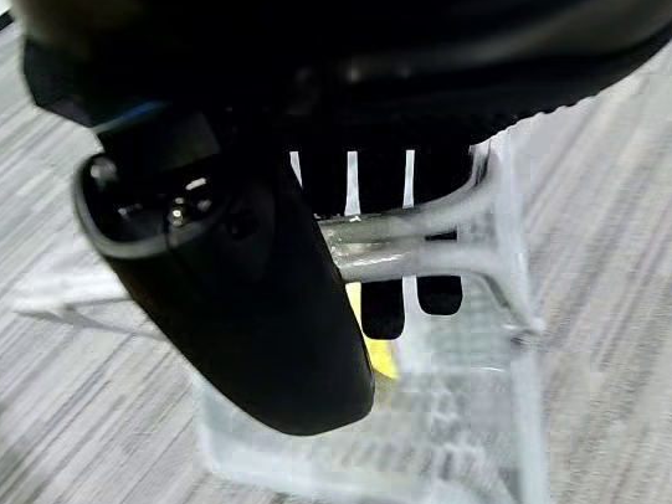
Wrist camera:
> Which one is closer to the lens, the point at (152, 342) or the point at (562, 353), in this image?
point at (562, 353)
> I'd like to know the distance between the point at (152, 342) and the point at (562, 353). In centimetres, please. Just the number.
75.3
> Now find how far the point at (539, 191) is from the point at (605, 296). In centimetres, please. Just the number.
23.5
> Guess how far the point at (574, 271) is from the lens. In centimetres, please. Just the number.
62.3
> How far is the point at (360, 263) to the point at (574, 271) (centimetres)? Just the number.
66.2
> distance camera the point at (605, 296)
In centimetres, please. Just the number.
58.9
